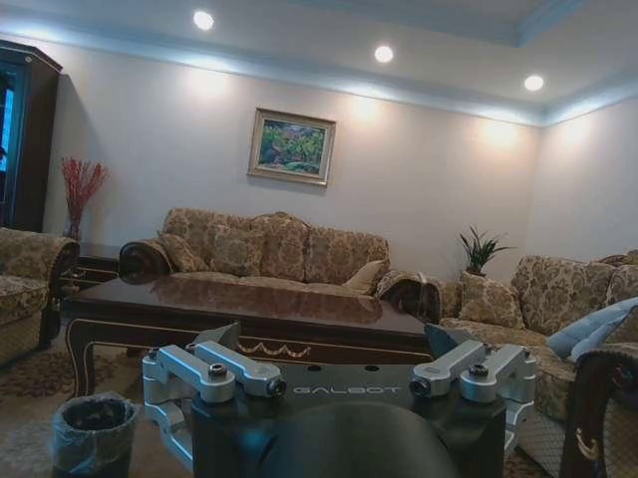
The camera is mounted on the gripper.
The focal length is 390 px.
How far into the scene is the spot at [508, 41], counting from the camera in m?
3.10
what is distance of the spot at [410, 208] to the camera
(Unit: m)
4.02
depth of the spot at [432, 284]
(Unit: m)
2.89
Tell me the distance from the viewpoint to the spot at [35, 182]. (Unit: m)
3.44
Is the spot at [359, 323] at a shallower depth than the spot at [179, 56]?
yes
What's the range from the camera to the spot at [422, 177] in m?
4.02
